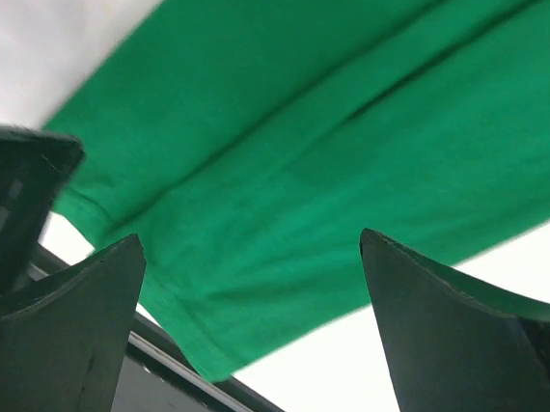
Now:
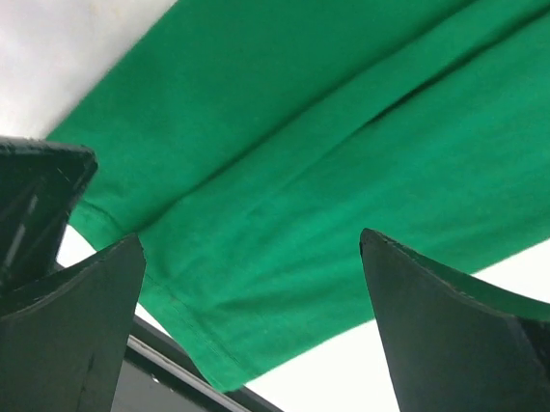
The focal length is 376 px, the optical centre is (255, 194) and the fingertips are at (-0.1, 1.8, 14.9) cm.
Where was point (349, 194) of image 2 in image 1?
[333, 187]
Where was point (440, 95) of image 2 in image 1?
[420, 90]
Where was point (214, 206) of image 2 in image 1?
[201, 198]
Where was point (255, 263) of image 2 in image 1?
[242, 255]
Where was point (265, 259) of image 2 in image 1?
[252, 250]
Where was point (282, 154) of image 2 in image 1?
[266, 147]
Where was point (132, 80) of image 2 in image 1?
[123, 74]
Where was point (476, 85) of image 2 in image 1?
[455, 80]
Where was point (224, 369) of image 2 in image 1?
[212, 359]
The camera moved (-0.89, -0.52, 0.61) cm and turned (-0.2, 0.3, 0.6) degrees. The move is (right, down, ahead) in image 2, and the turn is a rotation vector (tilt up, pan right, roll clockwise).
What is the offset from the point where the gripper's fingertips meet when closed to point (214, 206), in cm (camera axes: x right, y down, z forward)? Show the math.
Match in image 1: (201, 198)
Lens distortion: small
With the camera's turn undone = (201, 198) rotated by (0.2, -0.3, -0.6) degrees = (199, 197)
Shift in x = 199 - 214 = -15 px
Pixels from centre = 199 - 255 = -56 px
Depth = (focal length · move right - pixels from centre · move ahead) / shift = (376 · (-0.89) - (-56) · 0.61) / (-15) = (-334.64 - (-34.16)) / (-15) = -300.48 / (-15) = 20.0 cm
Right of the camera = (x - centre x) · depth / focal length = (214 - 255) · 20.0 / 376 = -2.2 cm
Down from the camera = (y - centre y) · depth / focal length = (206 - 194) · 20.0 / 376 = 0.6 cm
From the fingertips = (right, down, depth) - fingertips = (-2.2, 0.6, 20.0) - (-0.1, 1.8, 14.9) = (-2.1, -1.2, 5.1) cm
Would the fingertips close on that exact spot? no
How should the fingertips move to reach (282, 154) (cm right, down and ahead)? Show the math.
Match in image 1: (266, 147)
Lens distortion: small
With the camera's turn undone = (266, 147) rotated by (0.2, -0.3, -0.6) degrees = (264, 146)
Shift in x = 264 - 282 = -18 px
Pixels from centre = 264 - 255 = 9 px
Depth = (focal length · move right - pixels from centre · move ahead) / shift = (376 · (-0.89) - 9 · 0.61) / (-18) = (-334.64 - 5.49) / (-18) = -340.13 / (-18) = 18.9 cm
Right of the camera = (x - centre x) · depth / focal length = (282 - 255) · 18.9 / 376 = 1.4 cm
Down from the camera = (y - centre y) · depth / focal length = (154 - 194) · 18.9 / 376 = -2.0 cm
From the fingertips = (right, down, depth) - fingertips = (1.4, -2.0, 18.9) - (-0.1, 1.8, 14.9) = (1.5, -3.8, 4.0) cm
Would the fingertips close on that exact spot? no
